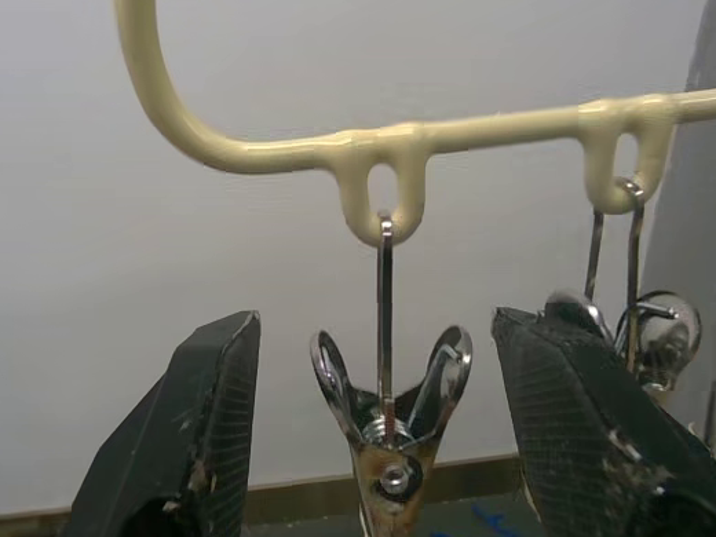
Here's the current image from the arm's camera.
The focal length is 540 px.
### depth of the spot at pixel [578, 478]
It's about 0.071 metres away.

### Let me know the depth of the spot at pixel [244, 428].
Somewhere near 0.080 metres.

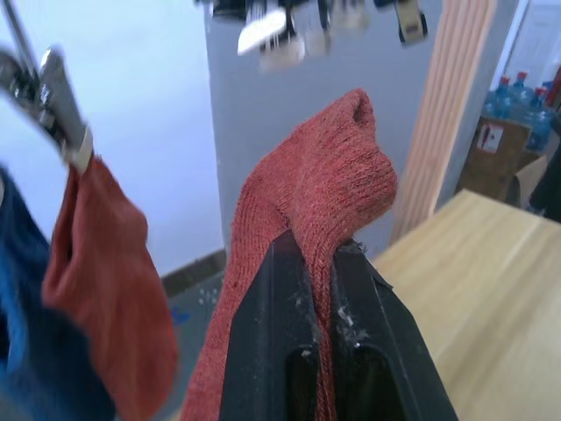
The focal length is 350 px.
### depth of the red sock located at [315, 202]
It's about 0.082 metres away.

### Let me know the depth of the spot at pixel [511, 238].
Somewhere near 0.412 metres.

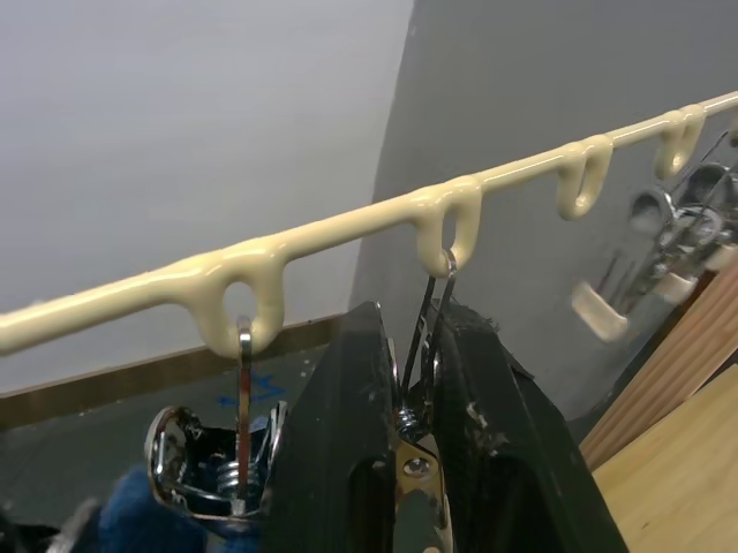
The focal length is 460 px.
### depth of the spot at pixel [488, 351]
It's about 0.076 metres away.

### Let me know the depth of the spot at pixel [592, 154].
Somewhere near 0.109 metres.

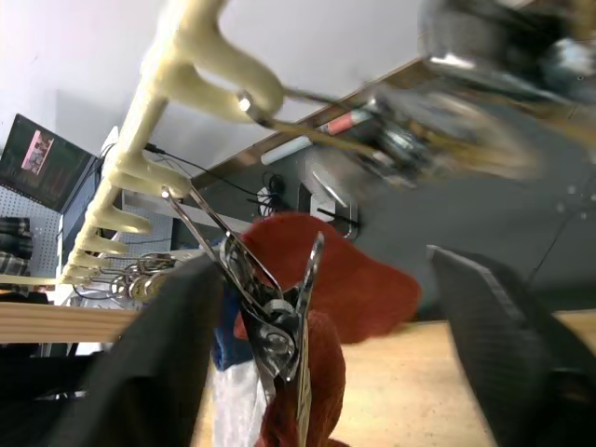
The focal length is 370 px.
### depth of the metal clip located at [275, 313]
It's about 0.096 metres away.

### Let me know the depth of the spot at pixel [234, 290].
Somewhere near 0.098 metres.

